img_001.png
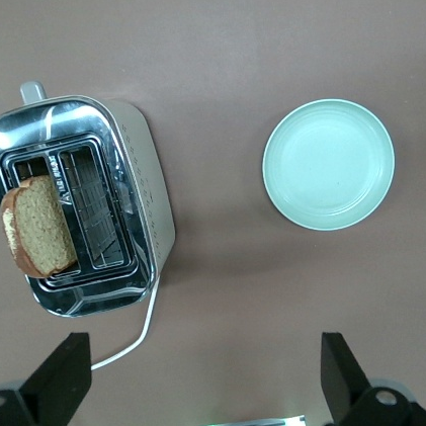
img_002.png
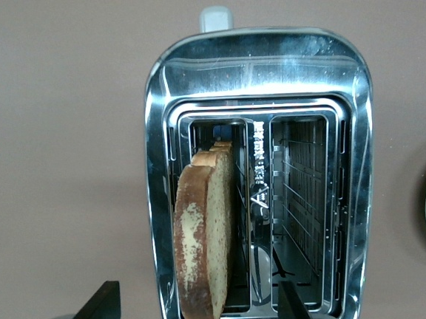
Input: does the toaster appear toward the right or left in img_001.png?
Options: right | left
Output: left
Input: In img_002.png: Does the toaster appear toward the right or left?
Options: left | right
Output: right
